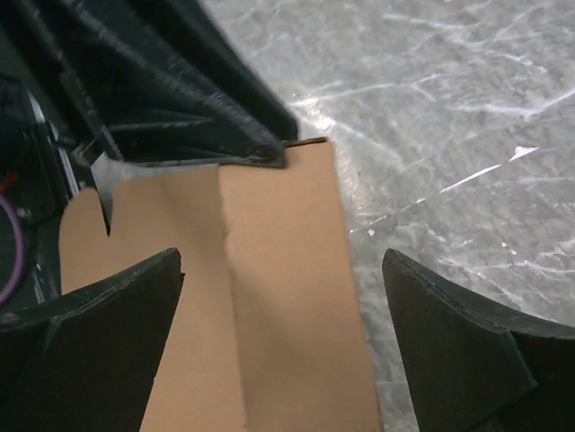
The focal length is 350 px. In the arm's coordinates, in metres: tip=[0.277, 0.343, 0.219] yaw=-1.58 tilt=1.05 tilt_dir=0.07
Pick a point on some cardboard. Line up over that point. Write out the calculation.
Cardboard: at (274, 355)
Where the gripper would land: (289, 259)
Offset right in the image ≈ -0.007 m
Offset up in the image ≈ -0.043 m
Image right, in the arm's axes = (cos(yaw), sin(yaw)) = (cos(-1.58), sin(-1.58)) = (-0.009, -1.000)
Image up, in the arm's axes = (-sin(yaw), cos(yaw)) = (1.000, -0.009)
Move = offset right × image right + offset up × image up = -0.007 × (-0.009, -1.000) + (-0.043) × (1.000, -0.009) = (-0.043, 0.007) m
Goal = tip + move = (0.277, 0.343) + (-0.043, 0.007) = (0.234, 0.350) m
Distance to move = √((-0.043)² + 0.007²) = 0.044 m
Lined up already (within 0.02 m)? 0.044 ≥ 0.02, so no
